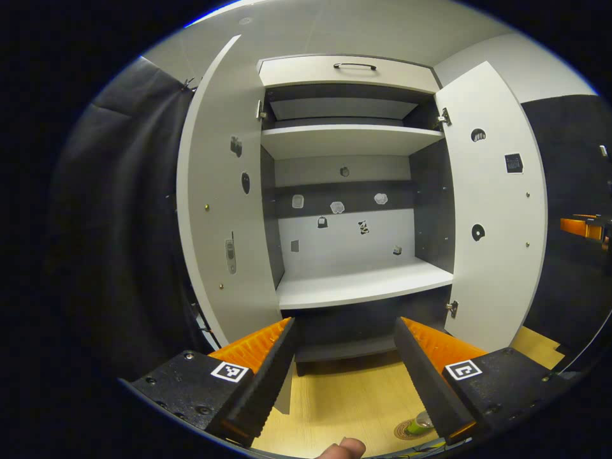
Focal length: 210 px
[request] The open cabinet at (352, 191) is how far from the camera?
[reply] approx. 662 millimeters
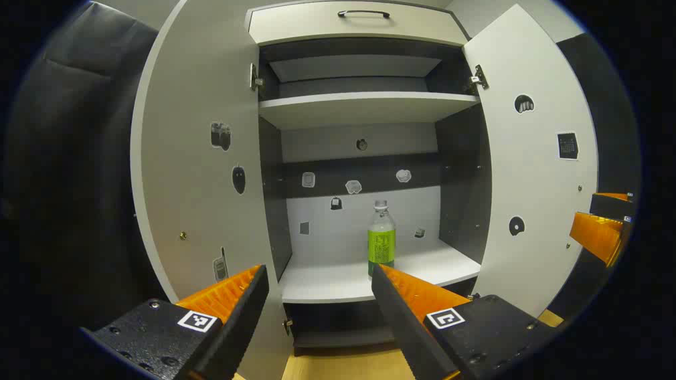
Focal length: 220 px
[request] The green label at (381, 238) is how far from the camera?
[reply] approx. 415 millimeters
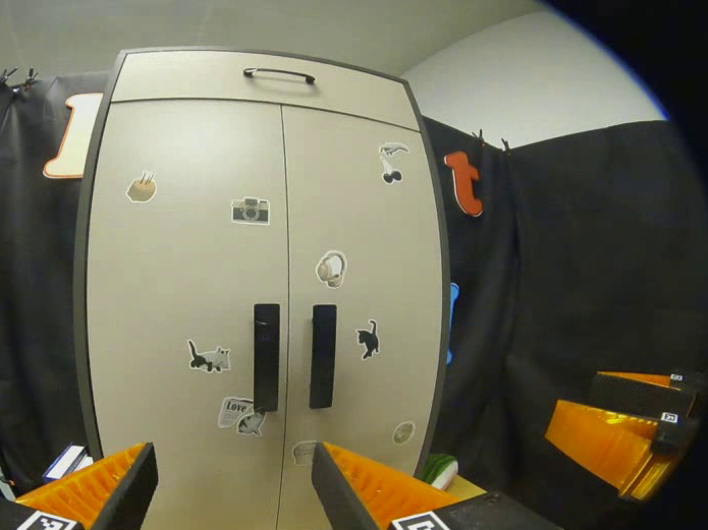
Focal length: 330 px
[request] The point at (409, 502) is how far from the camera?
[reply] approx. 86 millimeters
